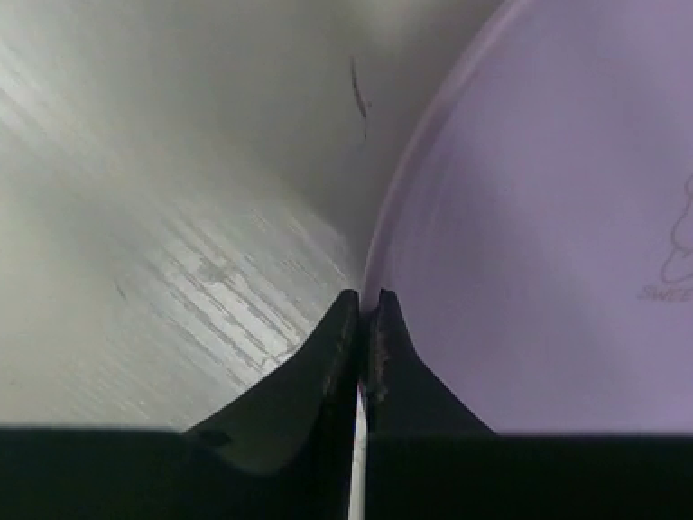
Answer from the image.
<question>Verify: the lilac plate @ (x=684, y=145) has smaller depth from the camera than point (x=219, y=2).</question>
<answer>No</answer>
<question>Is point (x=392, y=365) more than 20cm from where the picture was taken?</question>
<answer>No</answer>
